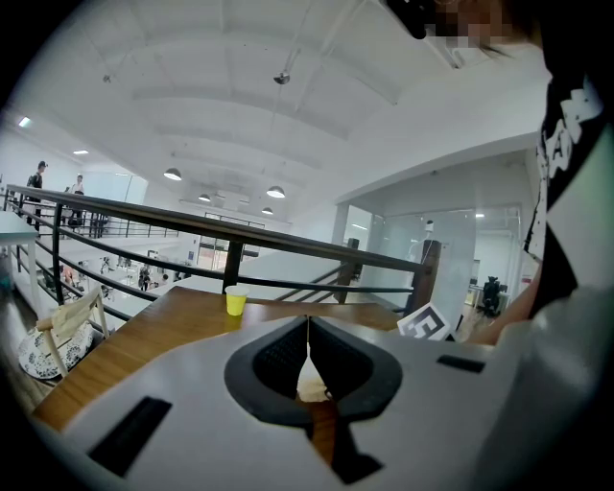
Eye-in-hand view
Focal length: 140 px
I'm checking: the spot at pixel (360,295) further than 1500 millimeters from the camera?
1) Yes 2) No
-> 1)
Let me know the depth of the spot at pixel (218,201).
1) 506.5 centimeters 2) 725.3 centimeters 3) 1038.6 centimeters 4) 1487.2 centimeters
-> 1)
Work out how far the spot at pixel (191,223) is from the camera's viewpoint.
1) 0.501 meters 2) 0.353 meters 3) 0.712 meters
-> 1)
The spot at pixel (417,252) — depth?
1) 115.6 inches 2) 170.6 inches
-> 1)
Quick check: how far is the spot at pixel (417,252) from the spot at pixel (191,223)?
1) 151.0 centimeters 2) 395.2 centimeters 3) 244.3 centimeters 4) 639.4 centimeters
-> 2)
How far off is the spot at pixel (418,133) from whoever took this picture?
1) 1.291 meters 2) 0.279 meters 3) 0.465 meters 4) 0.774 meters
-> 1)
